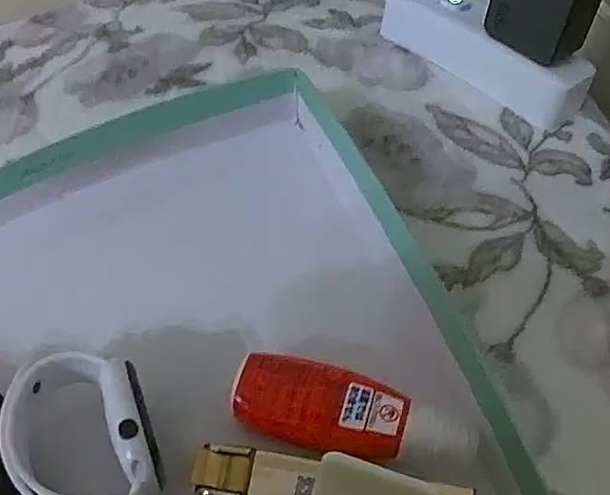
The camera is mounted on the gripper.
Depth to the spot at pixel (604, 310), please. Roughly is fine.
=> About 205 mm.
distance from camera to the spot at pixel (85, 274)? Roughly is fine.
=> About 216 mm.
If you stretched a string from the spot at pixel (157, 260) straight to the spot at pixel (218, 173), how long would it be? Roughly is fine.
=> About 50 mm.
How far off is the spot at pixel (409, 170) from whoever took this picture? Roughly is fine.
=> About 249 mm.
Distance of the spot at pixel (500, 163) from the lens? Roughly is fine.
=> About 254 mm.
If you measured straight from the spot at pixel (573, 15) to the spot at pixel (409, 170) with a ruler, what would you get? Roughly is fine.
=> About 115 mm.
